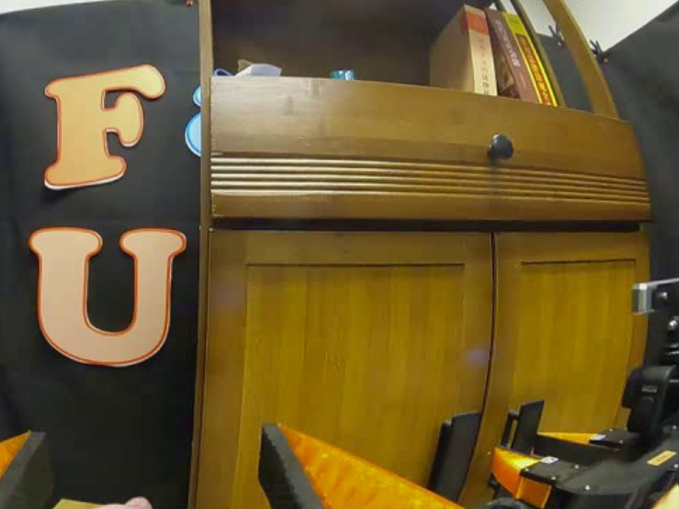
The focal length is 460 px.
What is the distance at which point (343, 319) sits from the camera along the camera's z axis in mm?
402

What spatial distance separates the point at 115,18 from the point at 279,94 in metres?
0.850

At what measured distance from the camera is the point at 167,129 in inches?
33.69

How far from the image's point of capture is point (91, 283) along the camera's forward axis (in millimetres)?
789

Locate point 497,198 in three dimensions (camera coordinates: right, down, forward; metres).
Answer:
(0.166, -0.059, 0.440)

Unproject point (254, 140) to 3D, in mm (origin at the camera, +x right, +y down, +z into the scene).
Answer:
(-71, -113, 380)

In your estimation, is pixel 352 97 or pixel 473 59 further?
pixel 473 59

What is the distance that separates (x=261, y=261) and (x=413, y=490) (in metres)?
0.293

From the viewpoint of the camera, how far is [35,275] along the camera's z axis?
756 millimetres

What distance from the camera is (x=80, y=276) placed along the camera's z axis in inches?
30.72

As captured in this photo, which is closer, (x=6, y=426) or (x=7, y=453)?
(x=7, y=453)

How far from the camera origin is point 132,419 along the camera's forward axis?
0.808 metres

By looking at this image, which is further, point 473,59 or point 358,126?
point 473,59

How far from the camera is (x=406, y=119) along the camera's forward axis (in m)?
0.424

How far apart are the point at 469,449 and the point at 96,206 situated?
0.812 m

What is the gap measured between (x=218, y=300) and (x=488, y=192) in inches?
11.36

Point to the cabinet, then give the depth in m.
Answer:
(350, 422), 0.403 m

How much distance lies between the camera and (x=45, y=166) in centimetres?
77.1
